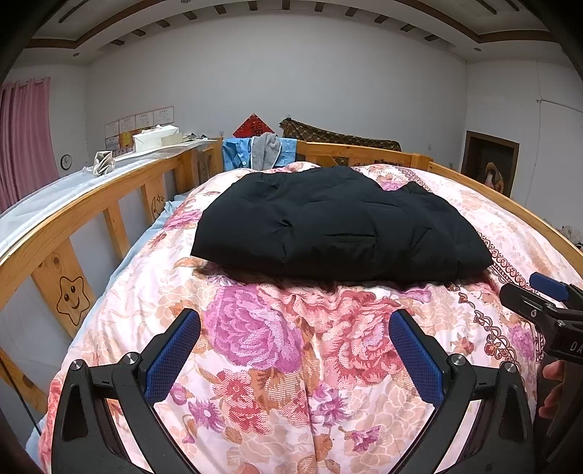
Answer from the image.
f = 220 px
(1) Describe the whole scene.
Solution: A bed with a light wooden frame is covered by a pink floral spread, with a large, rumpled black item lying across it. Pale walls surround the bed, with a pink curtain on the left and a dark-framed opening on the right. Black gripper parts with blue pads reach into the foreground, and part of a person's hand shows at the right edge.
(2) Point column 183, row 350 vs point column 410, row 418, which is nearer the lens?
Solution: Point column 183, row 350
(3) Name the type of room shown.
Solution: A bedroom
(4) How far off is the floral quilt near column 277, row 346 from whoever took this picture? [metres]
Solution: 0.196 m
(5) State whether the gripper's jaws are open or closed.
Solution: Open
